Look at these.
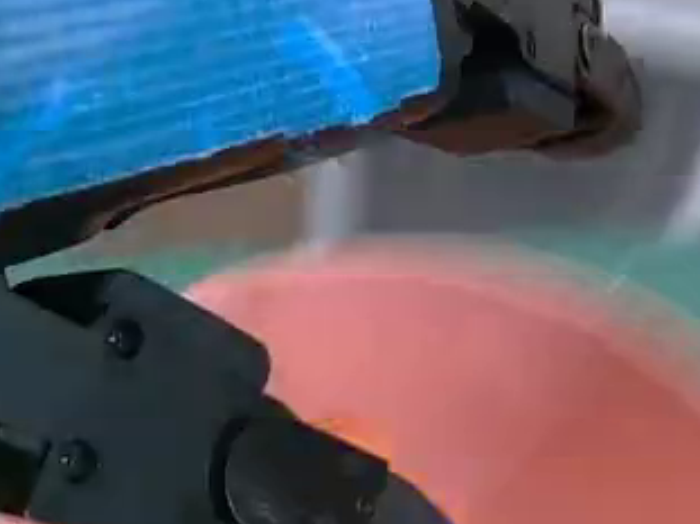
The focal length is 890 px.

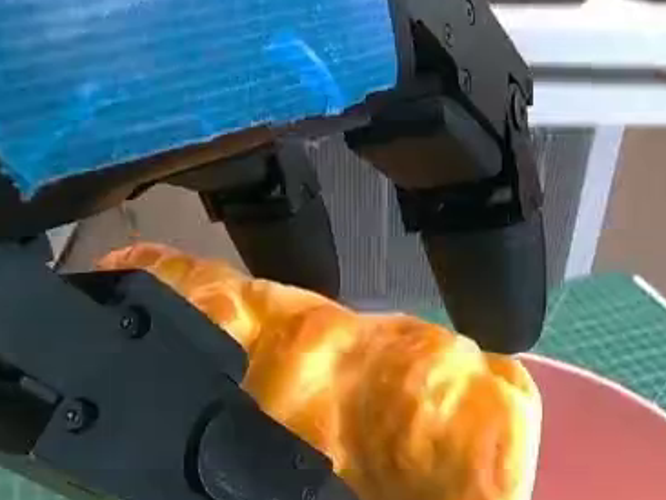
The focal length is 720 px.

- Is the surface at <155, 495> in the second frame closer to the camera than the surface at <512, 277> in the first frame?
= Yes
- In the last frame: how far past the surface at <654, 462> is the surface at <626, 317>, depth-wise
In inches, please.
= 9
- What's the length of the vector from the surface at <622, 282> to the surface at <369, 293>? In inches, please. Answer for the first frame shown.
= 8
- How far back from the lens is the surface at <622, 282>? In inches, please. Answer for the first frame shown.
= 17
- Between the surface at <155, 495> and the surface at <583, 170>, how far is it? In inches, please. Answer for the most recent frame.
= 49
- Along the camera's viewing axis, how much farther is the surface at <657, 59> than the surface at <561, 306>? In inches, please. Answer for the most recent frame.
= 20
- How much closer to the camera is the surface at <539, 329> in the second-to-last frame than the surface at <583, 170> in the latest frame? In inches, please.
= 38
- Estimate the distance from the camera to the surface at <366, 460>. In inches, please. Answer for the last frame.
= 5
